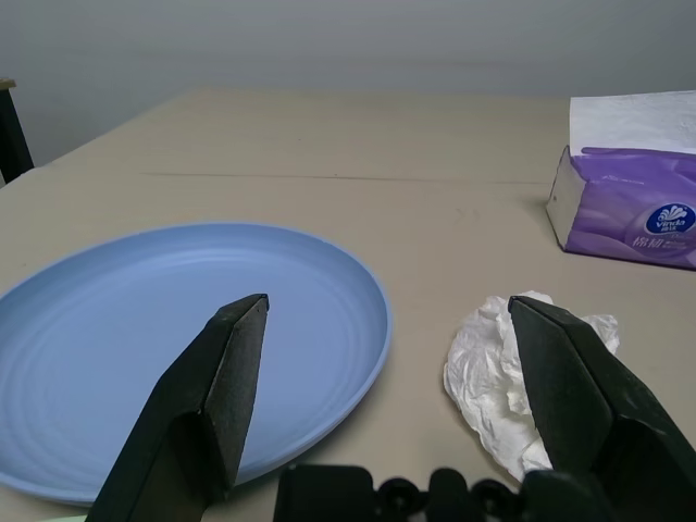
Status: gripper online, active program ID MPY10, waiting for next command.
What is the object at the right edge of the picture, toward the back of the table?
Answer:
It is a purple pack of tissues with a white tissue sticking out of the top.
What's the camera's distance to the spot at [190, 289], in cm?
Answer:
The spot at [190, 289] appears at a camera distance of 25.7 cm.
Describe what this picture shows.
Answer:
A robot gripper's two dark fingers reach over a beige table that holds a blue plate, a crumpled white tissue and a purple tissue pack.
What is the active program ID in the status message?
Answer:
The active program ID is MPY10.
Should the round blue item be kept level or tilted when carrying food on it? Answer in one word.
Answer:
Level
